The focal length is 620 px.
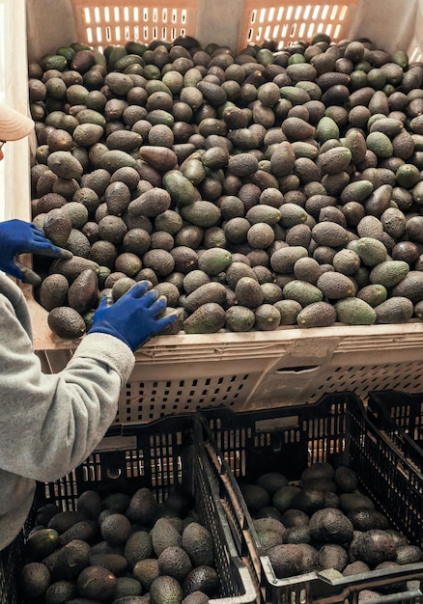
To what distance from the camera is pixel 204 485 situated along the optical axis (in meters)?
2.09

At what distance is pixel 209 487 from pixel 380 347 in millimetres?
801

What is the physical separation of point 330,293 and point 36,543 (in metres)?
1.31

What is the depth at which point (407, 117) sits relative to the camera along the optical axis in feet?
9.89

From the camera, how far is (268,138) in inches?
110

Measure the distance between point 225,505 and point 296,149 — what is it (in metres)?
1.56

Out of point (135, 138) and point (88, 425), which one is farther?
point (135, 138)

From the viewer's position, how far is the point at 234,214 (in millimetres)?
2535

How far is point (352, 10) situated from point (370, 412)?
2.27m

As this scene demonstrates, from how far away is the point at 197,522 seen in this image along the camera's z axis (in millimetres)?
2135

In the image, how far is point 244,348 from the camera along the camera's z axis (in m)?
2.16

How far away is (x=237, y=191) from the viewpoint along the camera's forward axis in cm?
263

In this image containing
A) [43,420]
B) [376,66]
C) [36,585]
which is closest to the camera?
[43,420]

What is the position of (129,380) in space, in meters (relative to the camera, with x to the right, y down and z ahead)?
(-0.29, 0.28, 2.20)

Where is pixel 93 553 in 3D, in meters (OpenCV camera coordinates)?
(-0.38, 0.80, 1.99)

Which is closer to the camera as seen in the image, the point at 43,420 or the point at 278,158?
the point at 43,420

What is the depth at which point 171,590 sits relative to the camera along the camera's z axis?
5.89 ft

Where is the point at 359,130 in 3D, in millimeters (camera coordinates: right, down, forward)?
(695, -804, 2914)

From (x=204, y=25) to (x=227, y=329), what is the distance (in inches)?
74.3

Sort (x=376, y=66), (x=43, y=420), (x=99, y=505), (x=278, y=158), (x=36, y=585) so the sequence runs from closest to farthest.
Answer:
(x=43, y=420) → (x=36, y=585) → (x=99, y=505) → (x=278, y=158) → (x=376, y=66)

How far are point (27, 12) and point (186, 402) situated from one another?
1.96 m

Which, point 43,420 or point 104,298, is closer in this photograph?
point 43,420

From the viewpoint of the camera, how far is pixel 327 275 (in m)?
2.30
